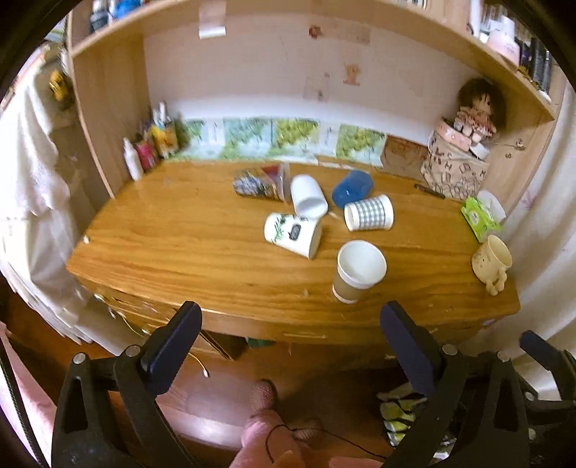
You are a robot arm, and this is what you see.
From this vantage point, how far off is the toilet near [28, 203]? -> Toilet not visible.
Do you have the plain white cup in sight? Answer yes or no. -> Yes.
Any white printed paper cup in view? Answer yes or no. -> Yes.
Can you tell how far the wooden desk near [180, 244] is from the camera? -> Approximately 395 mm.
